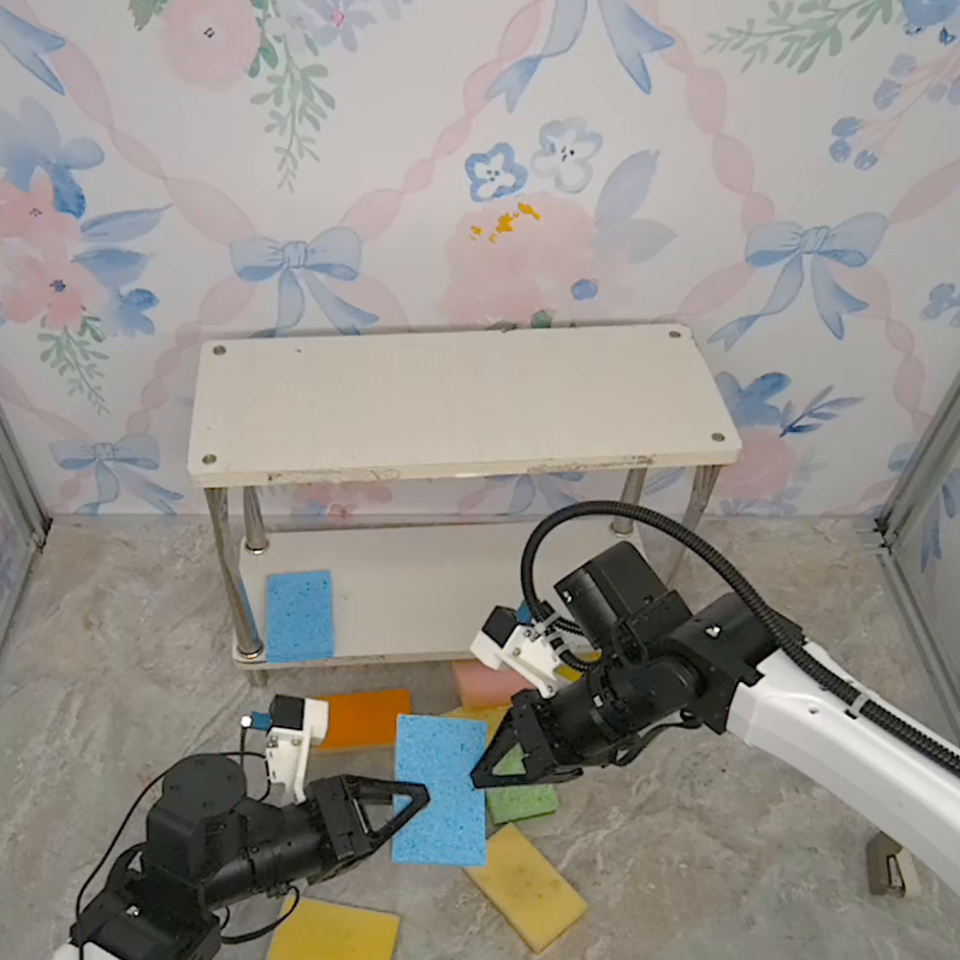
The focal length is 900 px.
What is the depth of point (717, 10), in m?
0.802
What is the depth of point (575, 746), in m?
0.677
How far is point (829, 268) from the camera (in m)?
0.987
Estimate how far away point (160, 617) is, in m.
1.132
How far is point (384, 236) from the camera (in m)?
0.966
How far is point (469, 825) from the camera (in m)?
0.733
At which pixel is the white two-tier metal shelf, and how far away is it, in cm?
(537, 396), 85.6 cm
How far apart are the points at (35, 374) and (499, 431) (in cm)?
60.6
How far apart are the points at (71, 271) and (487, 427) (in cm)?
51.6
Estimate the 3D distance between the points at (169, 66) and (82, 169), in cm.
14.0
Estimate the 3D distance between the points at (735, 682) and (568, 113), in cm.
62.1
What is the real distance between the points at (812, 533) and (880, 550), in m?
0.099
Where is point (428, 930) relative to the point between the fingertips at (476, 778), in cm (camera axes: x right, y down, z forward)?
-3.8, 17.3, 13.3
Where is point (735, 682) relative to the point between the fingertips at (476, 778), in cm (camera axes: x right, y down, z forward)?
14.3, -9.6, -20.3
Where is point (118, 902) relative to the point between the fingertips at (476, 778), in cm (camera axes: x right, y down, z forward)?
-25.5, 6.0, -13.5
